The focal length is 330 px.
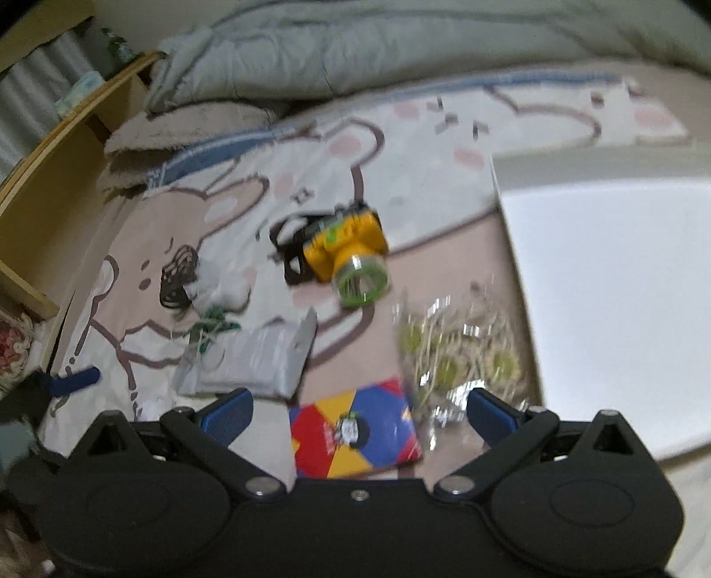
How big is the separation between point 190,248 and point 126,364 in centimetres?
17.5

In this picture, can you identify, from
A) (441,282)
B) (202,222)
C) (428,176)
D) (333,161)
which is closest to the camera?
(441,282)

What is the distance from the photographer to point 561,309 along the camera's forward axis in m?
0.23

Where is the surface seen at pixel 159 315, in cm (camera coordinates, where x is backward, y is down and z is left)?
(-38.3, 0.9, 27.3)

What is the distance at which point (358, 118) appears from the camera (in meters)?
0.43

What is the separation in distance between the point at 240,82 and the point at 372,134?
1.165 ft

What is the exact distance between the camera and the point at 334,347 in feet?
0.91

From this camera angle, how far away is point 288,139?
477 mm

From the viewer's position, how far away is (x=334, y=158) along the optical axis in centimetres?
41.9

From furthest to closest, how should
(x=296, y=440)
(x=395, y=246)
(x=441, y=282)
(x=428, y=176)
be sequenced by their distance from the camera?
1. (x=428, y=176)
2. (x=395, y=246)
3. (x=441, y=282)
4. (x=296, y=440)

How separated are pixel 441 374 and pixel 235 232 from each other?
13.20 inches

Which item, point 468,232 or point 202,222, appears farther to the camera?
point 202,222

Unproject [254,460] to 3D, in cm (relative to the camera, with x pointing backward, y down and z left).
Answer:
(-24.0, 12.4, 8.9)

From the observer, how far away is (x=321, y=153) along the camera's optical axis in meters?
0.43

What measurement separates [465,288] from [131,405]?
0.38 m

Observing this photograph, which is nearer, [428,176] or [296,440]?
[296,440]

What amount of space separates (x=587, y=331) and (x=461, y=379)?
0.352 ft

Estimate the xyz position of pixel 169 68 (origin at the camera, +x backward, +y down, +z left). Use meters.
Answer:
(-0.453, -0.489, 0.396)

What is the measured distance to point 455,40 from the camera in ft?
1.48

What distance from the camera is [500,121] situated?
1.168ft

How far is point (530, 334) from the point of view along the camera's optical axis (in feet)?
0.74

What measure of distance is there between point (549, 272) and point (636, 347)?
0.10 metres

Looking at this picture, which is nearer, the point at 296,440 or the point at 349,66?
the point at 296,440
